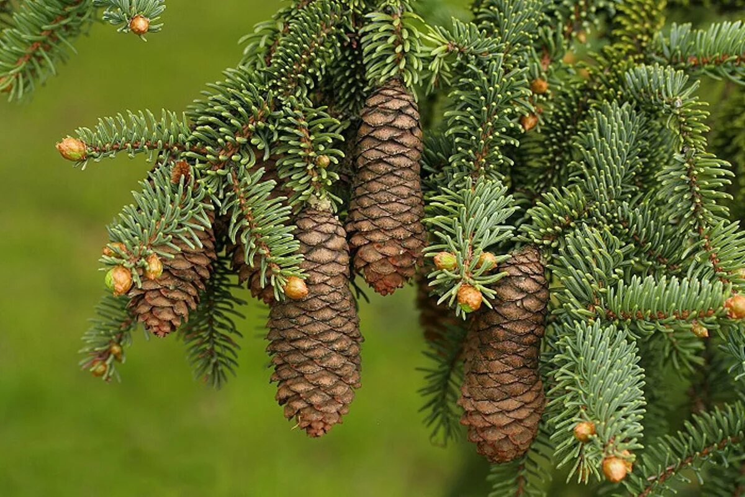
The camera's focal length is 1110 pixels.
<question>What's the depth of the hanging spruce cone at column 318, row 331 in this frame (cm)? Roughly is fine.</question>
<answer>roughly 49 centimetres</answer>
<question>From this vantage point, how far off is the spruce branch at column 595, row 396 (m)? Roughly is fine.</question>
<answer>roughly 0.45 metres</answer>
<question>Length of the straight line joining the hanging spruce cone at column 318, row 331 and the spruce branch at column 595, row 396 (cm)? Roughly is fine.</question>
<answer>roughly 12 centimetres</answer>
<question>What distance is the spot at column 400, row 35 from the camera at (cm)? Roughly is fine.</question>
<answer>roughly 51 centimetres</answer>
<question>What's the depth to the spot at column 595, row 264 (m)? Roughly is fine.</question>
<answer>roughly 0.49 metres</answer>
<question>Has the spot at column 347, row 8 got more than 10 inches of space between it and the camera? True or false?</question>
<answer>true</answer>
